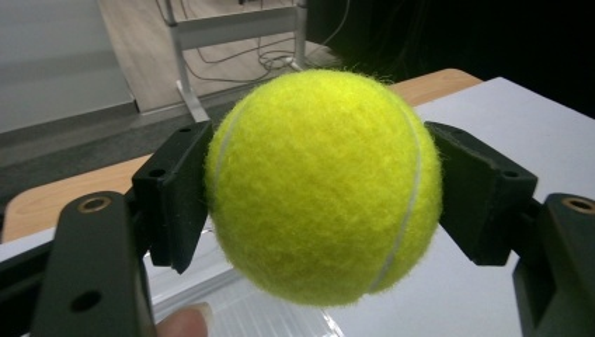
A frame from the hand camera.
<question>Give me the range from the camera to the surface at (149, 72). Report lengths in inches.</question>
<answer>84.9 inches.</answer>
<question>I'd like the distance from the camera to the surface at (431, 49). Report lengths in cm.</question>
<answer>154.8 centimetres.</answer>
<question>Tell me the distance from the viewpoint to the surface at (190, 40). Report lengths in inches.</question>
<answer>66.2 inches.</answer>
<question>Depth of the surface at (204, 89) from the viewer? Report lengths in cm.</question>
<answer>198.3 centimetres.</answer>
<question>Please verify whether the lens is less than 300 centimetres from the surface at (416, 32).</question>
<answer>Yes.</answer>
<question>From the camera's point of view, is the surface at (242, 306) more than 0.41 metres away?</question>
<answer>No.</answer>
